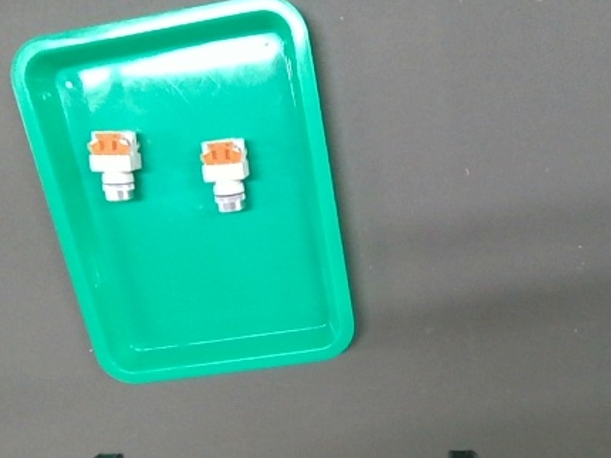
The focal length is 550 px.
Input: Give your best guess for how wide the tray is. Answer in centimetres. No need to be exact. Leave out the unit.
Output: 26
